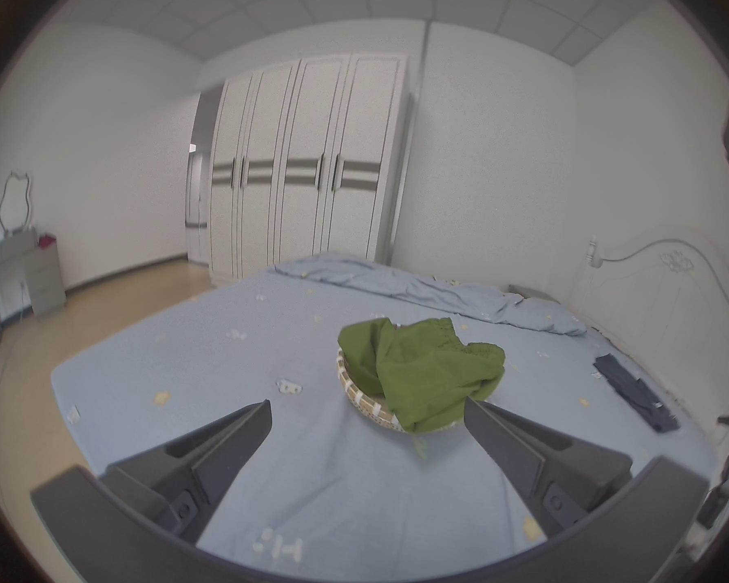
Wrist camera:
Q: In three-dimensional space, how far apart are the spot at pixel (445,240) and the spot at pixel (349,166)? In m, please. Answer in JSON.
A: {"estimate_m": 1.02}
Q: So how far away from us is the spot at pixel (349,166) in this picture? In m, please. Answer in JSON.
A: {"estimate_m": 1.28}
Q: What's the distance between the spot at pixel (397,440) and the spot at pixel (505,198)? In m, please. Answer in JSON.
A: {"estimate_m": 2.00}
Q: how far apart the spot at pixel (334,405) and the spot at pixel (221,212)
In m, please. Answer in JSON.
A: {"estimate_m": 1.96}
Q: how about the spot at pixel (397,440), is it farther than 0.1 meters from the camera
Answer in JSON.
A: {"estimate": true}
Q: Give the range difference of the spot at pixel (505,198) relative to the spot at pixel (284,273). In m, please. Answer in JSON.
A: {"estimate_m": 0.52}
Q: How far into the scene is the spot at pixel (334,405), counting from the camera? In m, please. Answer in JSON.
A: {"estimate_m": 0.34}
